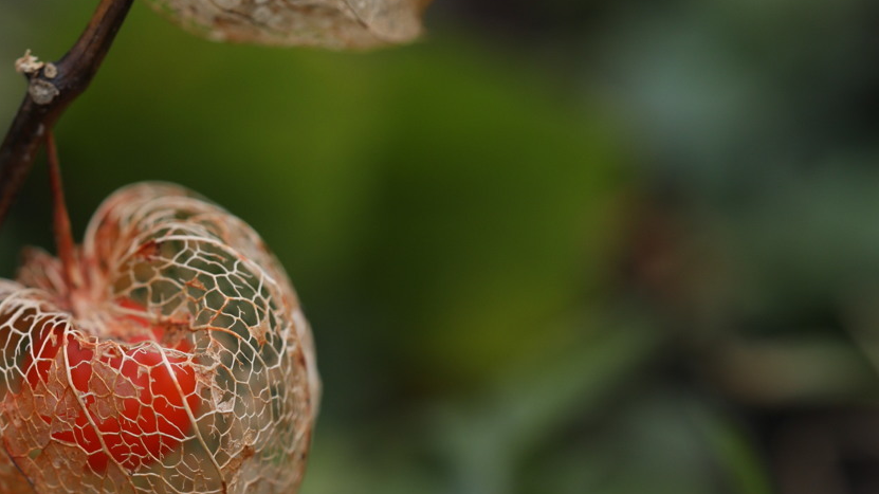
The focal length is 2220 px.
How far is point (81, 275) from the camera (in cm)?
21.9
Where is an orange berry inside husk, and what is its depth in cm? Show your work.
Pixel: (117, 397)
Edge pixels: (32, 358), (189, 431)
Apparent size = √((189 - 32)² + (431 - 358)²) = 173 px
Real size ≈ 1.6 cm
Depth = focal length · real size / apparent size = 2220 · 1.6 / 173 = 20.5 cm
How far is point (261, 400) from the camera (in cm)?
20.8
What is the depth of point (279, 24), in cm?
21.7
